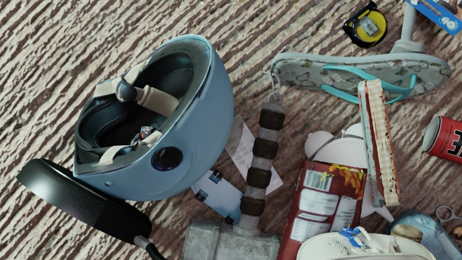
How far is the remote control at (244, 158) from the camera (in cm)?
80.1
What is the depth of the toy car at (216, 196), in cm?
79.5
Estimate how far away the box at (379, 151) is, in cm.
69.6
